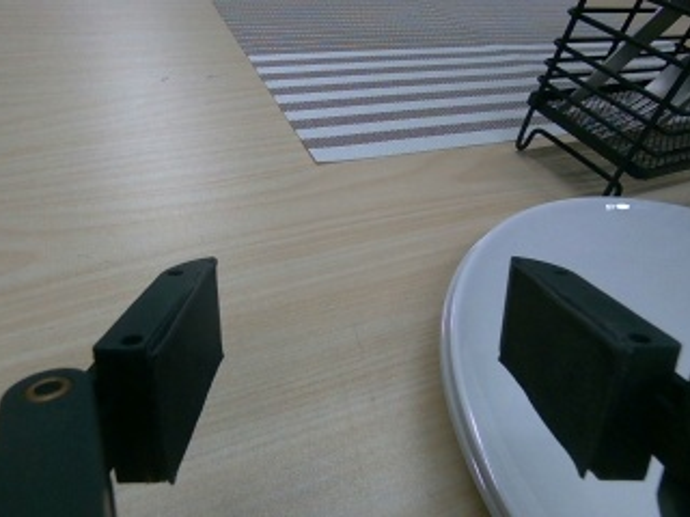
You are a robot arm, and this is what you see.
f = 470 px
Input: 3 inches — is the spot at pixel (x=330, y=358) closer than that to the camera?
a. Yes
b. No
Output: b
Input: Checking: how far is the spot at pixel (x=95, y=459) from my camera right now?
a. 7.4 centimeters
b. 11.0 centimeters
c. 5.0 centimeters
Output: c
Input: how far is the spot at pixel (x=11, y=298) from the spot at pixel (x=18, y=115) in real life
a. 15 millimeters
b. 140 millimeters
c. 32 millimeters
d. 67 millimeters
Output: b
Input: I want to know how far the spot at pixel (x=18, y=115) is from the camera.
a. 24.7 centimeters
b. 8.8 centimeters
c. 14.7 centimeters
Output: a
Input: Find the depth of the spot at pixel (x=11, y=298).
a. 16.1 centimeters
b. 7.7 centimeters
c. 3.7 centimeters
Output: a
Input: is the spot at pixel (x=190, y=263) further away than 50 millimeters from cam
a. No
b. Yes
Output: b
